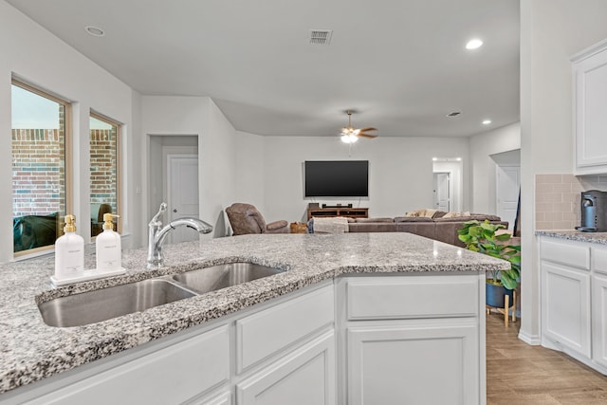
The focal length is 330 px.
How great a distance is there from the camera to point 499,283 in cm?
304

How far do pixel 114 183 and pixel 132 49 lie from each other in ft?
6.50

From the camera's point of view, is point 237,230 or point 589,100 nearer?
point 589,100

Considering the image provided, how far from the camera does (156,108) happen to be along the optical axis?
5.21 m

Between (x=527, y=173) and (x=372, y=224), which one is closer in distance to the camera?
(x=527, y=173)

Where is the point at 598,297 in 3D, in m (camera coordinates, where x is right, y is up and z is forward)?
(1.81, -0.58, 2.04)

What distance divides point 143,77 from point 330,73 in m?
2.46

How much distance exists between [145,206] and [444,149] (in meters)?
7.20

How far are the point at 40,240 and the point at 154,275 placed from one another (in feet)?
9.78

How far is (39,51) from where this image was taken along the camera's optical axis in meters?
3.15

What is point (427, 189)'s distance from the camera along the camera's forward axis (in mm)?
8656

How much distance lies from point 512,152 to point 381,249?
7.13 meters

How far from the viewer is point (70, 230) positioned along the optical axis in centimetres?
105

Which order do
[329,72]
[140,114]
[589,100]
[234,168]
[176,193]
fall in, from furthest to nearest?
[234,168] > [176,193] > [140,114] > [329,72] > [589,100]

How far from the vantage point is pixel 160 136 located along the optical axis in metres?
5.76

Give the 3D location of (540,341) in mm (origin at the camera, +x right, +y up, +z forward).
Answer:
(1795, -1058, 2521)

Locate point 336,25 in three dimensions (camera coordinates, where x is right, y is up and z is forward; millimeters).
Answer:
(303, 1642, 3078)

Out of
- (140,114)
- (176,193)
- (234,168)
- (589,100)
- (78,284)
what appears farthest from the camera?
(234,168)

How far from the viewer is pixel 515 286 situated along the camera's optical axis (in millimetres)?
2861

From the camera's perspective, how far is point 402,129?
25.4ft

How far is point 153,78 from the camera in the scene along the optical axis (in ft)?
14.5

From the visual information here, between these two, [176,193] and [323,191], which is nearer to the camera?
[176,193]

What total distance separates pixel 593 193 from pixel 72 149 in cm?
496
